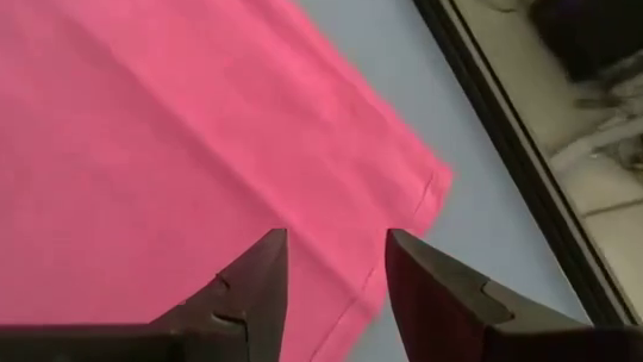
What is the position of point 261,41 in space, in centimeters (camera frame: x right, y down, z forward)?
(-3.4, -7.8, 21.4)

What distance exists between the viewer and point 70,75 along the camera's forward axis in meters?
0.163

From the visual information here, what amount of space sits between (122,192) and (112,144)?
22mm

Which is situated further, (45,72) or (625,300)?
(625,300)

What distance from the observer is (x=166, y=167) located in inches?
6.75

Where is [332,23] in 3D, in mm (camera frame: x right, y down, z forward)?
(7, -99, 242)

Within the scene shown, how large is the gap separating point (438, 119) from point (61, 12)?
220mm

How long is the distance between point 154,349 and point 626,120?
239.3 cm

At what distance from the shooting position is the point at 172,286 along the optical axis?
16.0cm

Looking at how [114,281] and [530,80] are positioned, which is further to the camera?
[530,80]

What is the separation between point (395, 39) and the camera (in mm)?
264

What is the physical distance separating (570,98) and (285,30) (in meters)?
2.503

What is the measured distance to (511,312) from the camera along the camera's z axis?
0.211 ft

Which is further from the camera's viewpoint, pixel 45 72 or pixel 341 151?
pixel 341 151

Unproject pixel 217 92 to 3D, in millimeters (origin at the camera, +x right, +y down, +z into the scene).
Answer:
(-53, -45, 193)

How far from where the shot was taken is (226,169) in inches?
7.27

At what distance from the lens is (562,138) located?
6.868 feet

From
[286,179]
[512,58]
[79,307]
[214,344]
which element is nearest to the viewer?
[214,344]

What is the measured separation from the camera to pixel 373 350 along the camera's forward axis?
0.195 m

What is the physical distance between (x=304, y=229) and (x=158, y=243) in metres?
0.069

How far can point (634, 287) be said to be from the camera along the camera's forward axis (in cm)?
203.8

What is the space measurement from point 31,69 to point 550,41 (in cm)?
263.7

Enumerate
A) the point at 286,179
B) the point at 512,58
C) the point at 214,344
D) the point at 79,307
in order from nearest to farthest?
1. the point at 214,344
2. the point at 79,307
3. the point at 286,179
4. the point at 512,58
